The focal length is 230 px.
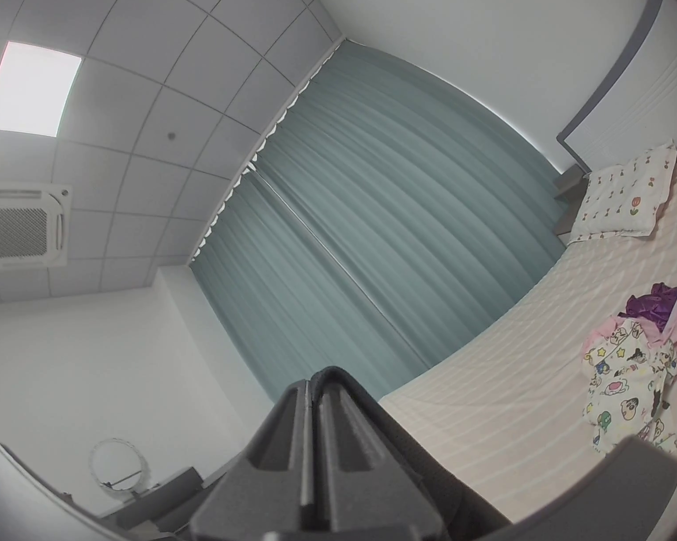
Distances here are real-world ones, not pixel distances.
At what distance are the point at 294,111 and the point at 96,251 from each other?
2.484m

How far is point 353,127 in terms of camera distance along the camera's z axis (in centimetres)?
177.5

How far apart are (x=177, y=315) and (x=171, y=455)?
4.918ft

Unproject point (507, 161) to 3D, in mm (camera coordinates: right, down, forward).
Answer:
(1248, -767, 1374)

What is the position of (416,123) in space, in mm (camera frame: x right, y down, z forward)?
(641, -1139, 1584)

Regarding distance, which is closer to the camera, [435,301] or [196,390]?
[435,301]

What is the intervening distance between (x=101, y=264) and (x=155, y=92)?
1.845 meters

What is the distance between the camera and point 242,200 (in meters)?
2.307

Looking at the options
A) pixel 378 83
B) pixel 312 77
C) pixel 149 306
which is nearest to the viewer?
pixel 378 83

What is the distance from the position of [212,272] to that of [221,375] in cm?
123.5

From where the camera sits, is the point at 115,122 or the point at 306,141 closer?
the point at 115,122

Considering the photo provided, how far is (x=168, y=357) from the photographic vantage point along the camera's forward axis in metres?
2.072

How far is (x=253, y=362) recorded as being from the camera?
2.385 metres

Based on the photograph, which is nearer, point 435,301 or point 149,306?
point 435,301

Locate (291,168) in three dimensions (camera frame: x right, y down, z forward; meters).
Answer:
(-0.436, -0.975, 2.040)

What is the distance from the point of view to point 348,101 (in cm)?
176.6

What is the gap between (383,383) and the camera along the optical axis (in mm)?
1840

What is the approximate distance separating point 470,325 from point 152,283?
11.731 feet

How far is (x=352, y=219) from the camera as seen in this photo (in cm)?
184.9

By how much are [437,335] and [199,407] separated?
2436mm

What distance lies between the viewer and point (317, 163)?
1928 mm

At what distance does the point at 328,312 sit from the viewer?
199.0 centimetres

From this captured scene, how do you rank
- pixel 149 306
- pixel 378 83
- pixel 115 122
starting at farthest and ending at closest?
1. pixel 149 306
2. pixel 378 83
3. pixel 115 122
